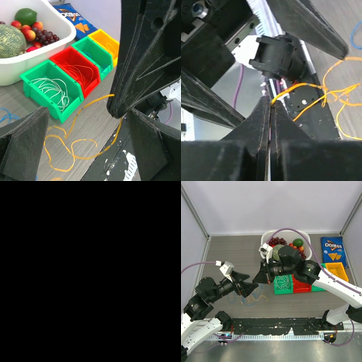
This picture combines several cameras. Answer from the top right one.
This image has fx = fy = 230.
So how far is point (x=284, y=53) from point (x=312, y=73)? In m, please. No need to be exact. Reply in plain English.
The 3D distance between point (x=284, y=53) and point (x=312, y=73) comes to 0.12 meters.
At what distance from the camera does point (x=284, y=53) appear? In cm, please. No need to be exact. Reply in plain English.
The depth of point (x=284, y=53) is 43 centimeters.
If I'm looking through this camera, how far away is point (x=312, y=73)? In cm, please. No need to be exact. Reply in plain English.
The depth of point (x=312, y=73) is 53 centimeters.
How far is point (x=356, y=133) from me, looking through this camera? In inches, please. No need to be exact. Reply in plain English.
The camera is separated from point (x=356, y=133) by 17 inches.
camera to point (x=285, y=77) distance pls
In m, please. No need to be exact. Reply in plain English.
Point (x=285, y=77) is at a depth of 0.49 meters.
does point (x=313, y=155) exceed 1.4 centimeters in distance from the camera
yes
